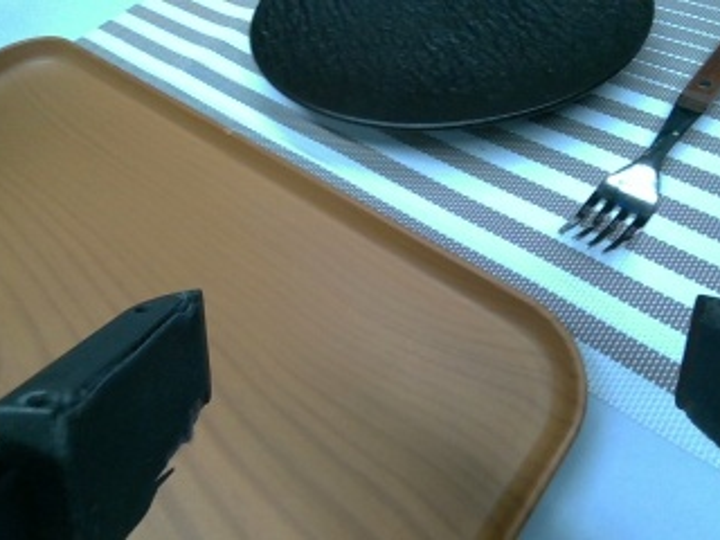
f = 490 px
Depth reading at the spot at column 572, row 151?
roughly 21.3 cm
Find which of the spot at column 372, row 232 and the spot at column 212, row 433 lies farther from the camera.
the spot at column 372, row 232
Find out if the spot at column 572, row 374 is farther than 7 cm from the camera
yes
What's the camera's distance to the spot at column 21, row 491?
roughly 5.8 cm
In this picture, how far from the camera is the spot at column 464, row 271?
roughly 17.2 cm
